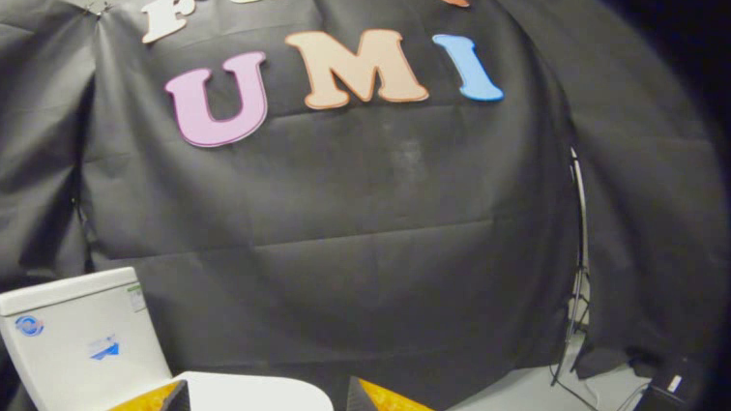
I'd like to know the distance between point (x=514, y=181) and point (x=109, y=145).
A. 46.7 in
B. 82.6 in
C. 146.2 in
A. 46.7 in

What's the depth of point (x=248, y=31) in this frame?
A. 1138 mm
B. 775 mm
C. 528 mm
B. 775 mm

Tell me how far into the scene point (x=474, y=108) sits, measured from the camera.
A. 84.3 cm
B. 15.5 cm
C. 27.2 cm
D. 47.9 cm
A. 84.3 cm

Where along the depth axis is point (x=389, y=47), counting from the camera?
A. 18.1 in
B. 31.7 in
B. 31.7 in

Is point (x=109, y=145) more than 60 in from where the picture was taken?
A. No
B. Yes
A. No

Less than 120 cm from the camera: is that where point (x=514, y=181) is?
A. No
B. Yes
B. Yes

